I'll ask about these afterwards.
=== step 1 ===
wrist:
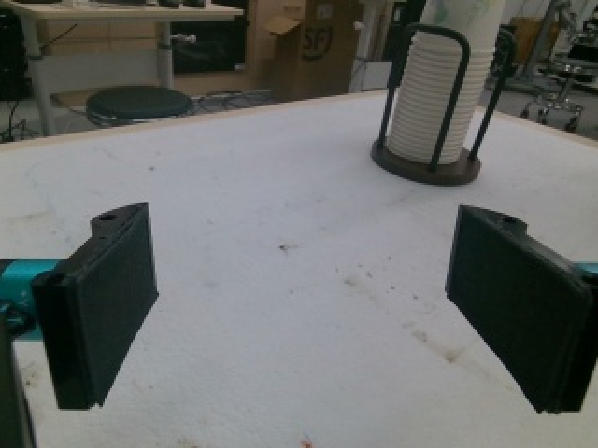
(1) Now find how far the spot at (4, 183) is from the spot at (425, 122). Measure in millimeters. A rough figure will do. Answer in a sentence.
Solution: I get 362 millimetres.
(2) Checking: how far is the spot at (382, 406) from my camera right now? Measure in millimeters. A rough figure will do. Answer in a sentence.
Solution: It's roughly 183 millimetres from the lens.
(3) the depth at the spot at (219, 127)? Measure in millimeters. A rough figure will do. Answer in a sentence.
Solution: It's roughly 455 millimetres from the lens.
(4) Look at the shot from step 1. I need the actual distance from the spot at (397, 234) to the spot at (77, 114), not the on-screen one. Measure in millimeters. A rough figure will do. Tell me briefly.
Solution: Straight line: 2075 millimetres.
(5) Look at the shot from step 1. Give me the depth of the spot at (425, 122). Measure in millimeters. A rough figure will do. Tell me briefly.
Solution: Around 383 millimetres.
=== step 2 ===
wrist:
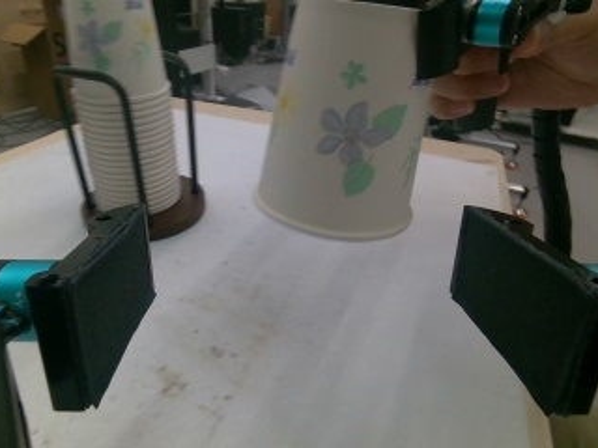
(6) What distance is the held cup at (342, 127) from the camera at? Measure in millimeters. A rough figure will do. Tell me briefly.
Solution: Roughly 145 millimetres from the viewpoint.
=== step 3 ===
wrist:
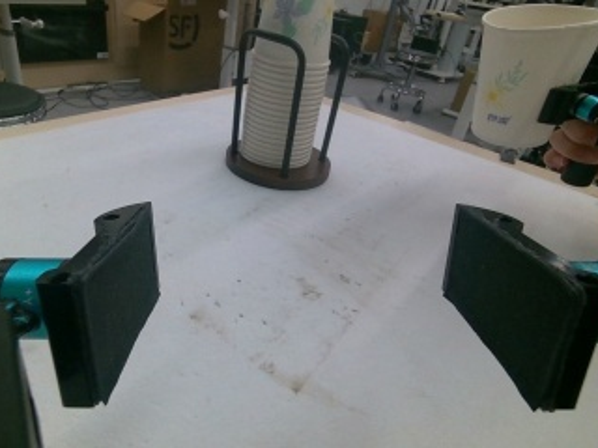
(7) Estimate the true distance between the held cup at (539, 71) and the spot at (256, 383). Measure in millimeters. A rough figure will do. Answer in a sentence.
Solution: I'd say 256 millimetres.
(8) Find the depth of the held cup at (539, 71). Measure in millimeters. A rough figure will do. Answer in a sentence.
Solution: The held cup at (539, 71) sits about 269 millimetres away.
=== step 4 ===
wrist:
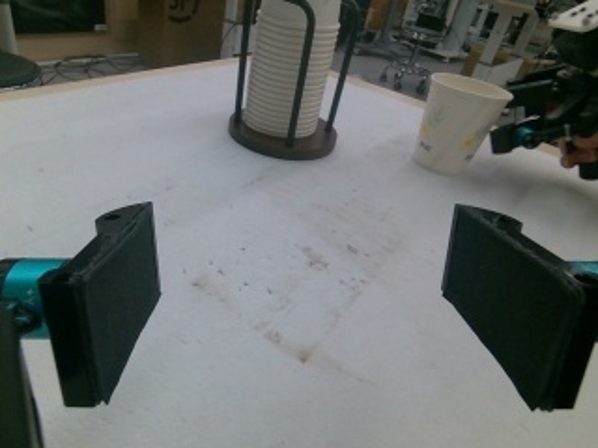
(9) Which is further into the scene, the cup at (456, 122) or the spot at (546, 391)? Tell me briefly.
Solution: Looks like the cup at (456, 122).
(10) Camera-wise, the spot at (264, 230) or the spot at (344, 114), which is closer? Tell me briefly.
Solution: Going with the spot at (264, 230).
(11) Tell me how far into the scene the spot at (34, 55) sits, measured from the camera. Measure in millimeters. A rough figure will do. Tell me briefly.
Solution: 2325 millimetres.
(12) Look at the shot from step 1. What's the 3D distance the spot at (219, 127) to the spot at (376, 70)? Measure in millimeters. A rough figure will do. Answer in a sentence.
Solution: That's roughly 2413 millimetres.
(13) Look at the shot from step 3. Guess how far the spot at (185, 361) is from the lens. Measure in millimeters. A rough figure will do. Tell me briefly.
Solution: Somewhere near 202 millimetres.
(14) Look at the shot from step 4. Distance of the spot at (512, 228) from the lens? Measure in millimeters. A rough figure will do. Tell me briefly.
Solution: Maybe 91 millimetres.
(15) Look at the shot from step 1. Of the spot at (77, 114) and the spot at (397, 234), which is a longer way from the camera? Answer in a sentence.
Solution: The spot at (77, 114) is the farther one.
